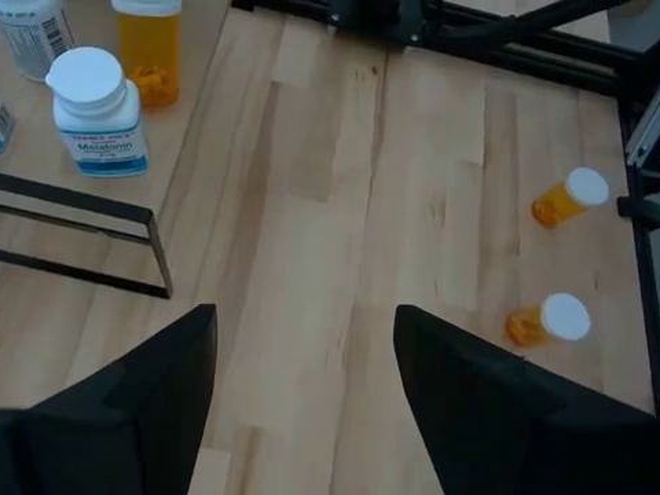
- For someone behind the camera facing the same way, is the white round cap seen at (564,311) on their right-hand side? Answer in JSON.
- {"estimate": "yes"}
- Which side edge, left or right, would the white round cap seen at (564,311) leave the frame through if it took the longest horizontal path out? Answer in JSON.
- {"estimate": "left"}
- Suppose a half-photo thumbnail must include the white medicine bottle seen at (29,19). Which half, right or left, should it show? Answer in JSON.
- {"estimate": "left"}
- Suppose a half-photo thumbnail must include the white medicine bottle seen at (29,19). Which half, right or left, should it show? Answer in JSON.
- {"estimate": "left"}
